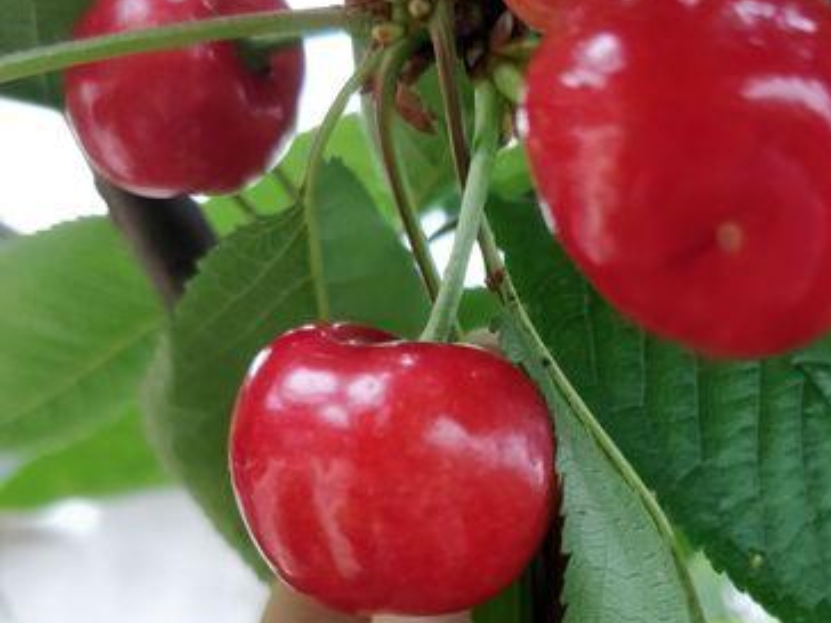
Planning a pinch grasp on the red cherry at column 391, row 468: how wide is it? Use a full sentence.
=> The breadth of the red cherry at column 391, row 468 is about 2.4 centimetres.
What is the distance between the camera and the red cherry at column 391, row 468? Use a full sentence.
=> The camera is separated from the red cherry at column 391, row 468 by 17.8 centimetres.
